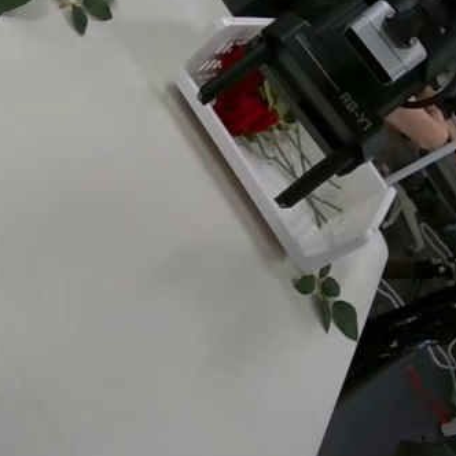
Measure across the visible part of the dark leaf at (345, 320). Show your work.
Physical span: about 5.0 cm
Endpoints: (345, 301), (345, 335)
Span in pixels = 335 - 301 = 34 px
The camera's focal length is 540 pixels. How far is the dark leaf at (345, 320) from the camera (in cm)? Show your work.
Depth = focal length * physical span / span in pixels = 540 * 5.0 / 34 = 79.4 cm
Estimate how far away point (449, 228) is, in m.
4.29
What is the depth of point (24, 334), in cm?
42.1
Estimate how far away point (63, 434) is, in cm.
40.2
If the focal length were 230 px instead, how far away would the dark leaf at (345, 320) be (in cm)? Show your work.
Depth = focal length * physical span / span in pixels = 230 * 5.0 / 34 = 33.8 cm
